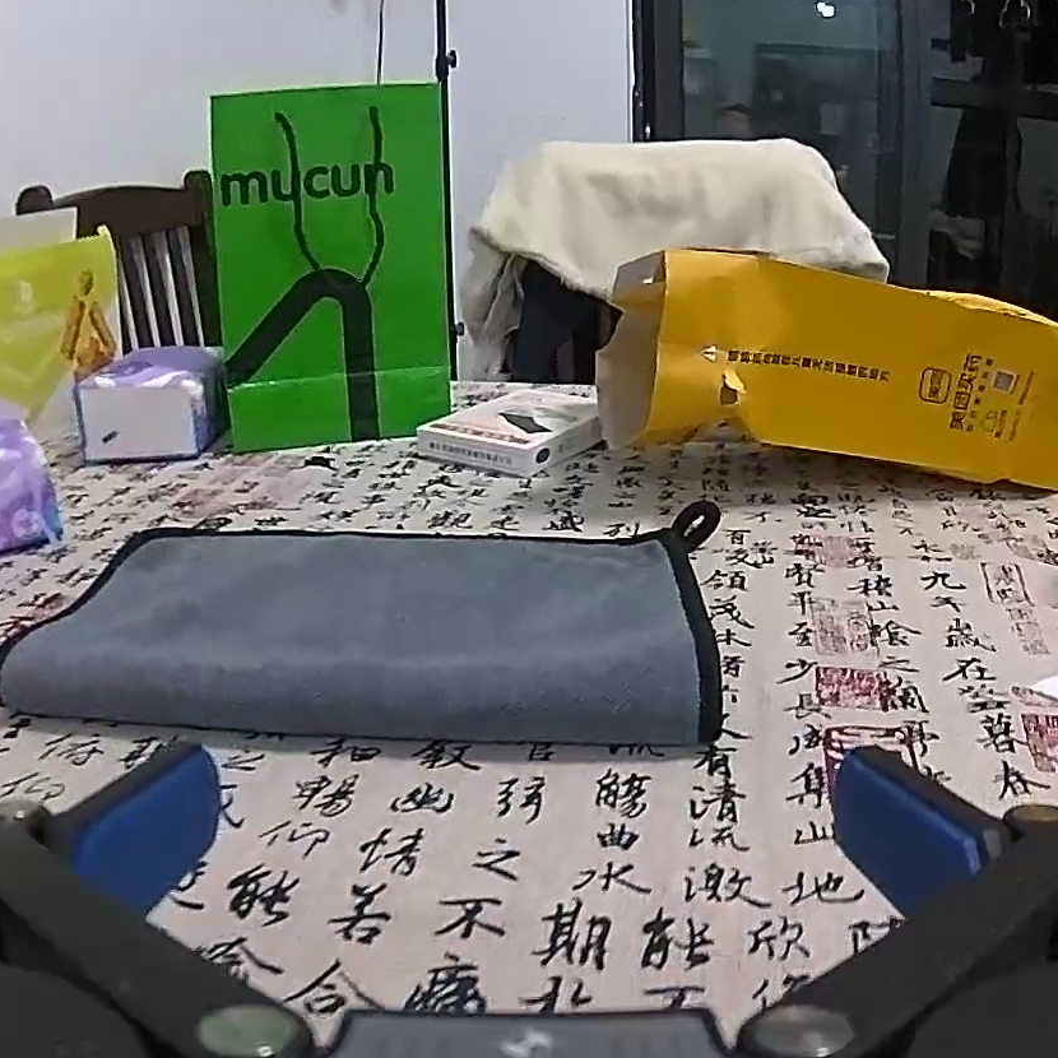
If you kept only the pixel columns with index below width / 2, would the green paper bag @ [333, 240] still be visible?

yes

Which side, left or right, should the arm veer to avoid clipping the green paper bag @ [333, 240]?

right

